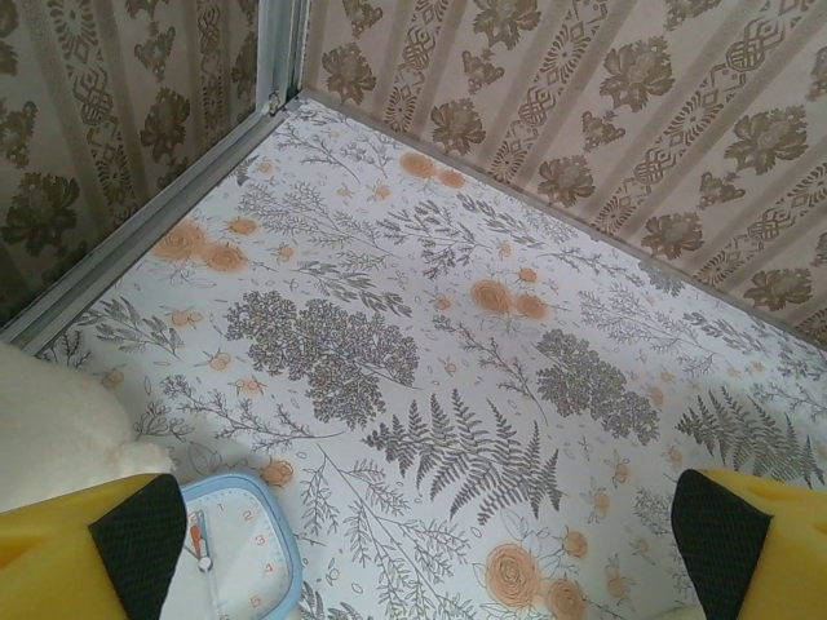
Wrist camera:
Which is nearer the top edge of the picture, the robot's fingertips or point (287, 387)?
Point (287, 387) is closer to the top edge than the robot's fingertips.

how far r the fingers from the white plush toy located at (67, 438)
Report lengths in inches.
Looks like 8.9 in.

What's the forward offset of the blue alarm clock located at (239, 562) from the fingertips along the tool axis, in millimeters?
116 mm ahead.

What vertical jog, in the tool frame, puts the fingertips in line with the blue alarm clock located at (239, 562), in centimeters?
The up/down offset of the blue alarm clock located at (239, 562) from the tool axis, in the gripper frame, is 17.1 cm down.

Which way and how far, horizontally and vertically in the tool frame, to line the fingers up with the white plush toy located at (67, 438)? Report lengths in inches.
To line the gripper up with the white plush toy located at (67, 438) in its own frame, it should move 6.7 in left and 3.5 in down.

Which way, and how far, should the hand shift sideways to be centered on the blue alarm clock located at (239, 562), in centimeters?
For the blue alarm clock located at (239, 562): 10.0 cm left.

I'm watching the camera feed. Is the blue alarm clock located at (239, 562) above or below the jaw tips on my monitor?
In the 2D image, the blue alarm clock located at (239, 562) is below the jaw tips.

